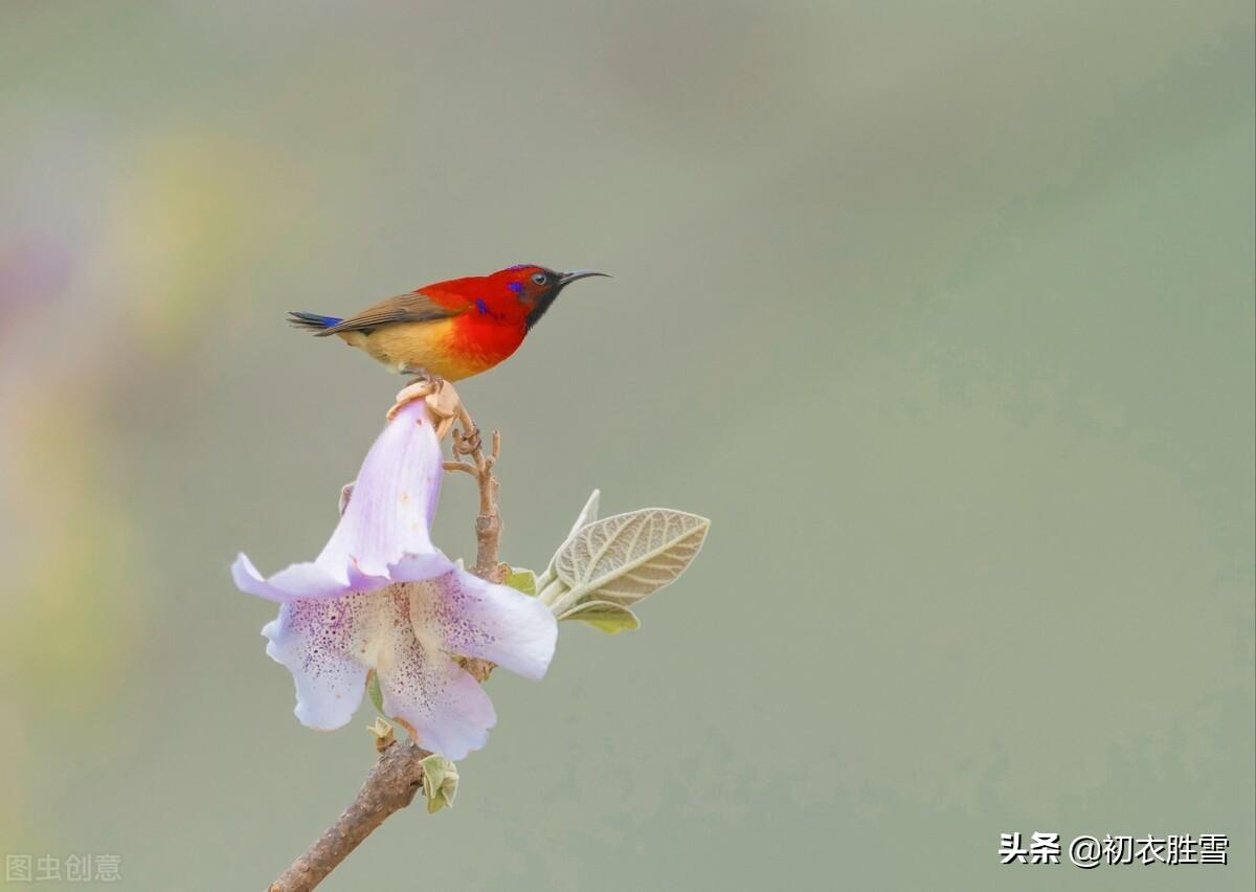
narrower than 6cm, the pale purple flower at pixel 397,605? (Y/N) N.
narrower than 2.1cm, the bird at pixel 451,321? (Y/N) N.
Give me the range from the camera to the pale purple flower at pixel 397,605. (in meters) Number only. 0.604
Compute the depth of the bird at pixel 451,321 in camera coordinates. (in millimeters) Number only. 683
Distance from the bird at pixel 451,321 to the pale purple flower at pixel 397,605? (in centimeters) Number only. 12.4
